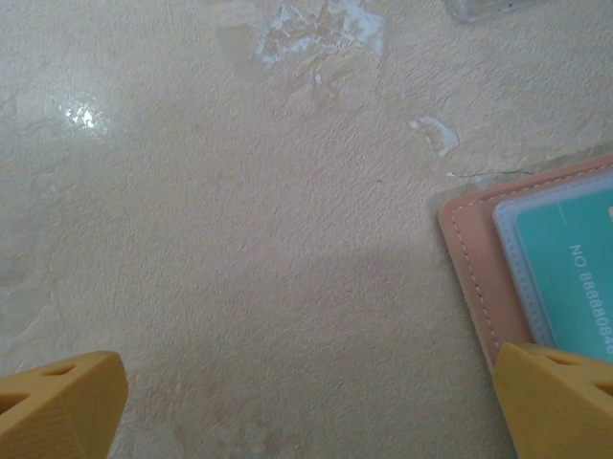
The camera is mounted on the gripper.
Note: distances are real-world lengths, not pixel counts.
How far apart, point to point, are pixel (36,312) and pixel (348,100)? Around 12.0 centimeters
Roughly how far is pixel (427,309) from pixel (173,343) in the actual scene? Around 7.5 centimeters
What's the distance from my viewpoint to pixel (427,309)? Around 10.6 centimeters
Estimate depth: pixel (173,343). Around 11.2 centimeters
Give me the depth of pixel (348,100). Around 11.6 centimeters
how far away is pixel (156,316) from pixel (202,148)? Around 5.5 centimeters
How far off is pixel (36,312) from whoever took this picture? Around 11.8 centimeters
